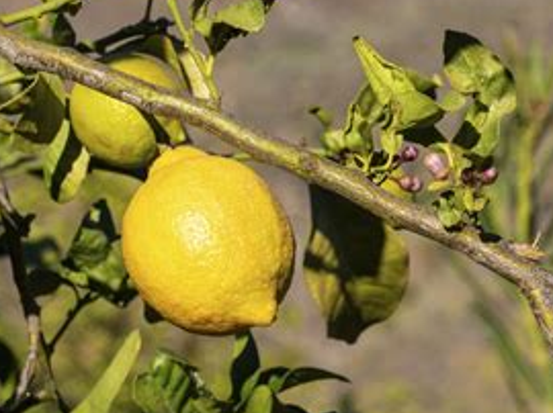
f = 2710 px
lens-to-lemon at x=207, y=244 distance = 1174 mm
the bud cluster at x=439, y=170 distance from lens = 1146 mm
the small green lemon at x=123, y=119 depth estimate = 1214 mm
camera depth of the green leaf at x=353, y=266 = 1277 mm
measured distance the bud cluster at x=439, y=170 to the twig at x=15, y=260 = 264 mm
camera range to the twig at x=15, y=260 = 1313 mm
